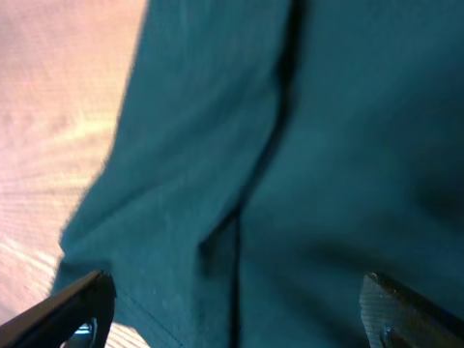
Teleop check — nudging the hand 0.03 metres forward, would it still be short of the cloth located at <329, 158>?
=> yes
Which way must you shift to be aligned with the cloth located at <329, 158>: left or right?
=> right
